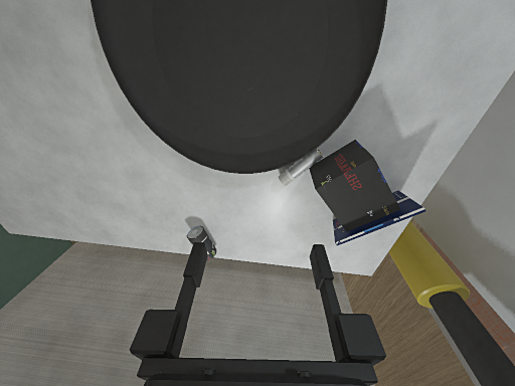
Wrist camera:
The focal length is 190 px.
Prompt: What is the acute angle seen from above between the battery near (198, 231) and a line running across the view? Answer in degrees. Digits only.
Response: 73

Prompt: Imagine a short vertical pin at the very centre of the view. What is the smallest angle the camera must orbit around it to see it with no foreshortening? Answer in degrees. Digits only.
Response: 56

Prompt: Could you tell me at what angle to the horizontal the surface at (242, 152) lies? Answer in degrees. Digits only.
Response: 20

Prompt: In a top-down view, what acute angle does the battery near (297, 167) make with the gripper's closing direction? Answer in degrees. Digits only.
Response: 47

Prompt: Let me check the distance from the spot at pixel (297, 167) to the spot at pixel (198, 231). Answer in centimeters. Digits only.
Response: 21.0

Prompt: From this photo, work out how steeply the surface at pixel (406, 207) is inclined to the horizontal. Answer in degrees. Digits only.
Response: 68

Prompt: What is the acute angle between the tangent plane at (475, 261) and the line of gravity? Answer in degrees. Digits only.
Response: 0

